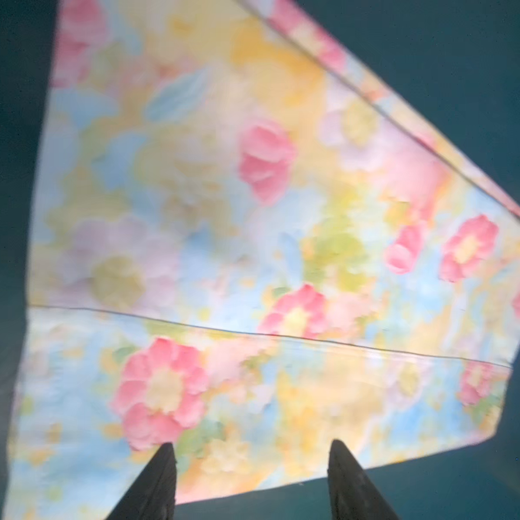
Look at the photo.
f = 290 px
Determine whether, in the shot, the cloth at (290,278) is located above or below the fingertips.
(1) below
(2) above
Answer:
2
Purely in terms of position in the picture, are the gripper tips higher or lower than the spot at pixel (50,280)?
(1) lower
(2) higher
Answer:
1
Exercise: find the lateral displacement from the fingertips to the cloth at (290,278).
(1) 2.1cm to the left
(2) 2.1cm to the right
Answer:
2
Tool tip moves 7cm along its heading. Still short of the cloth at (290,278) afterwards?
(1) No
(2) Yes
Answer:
2
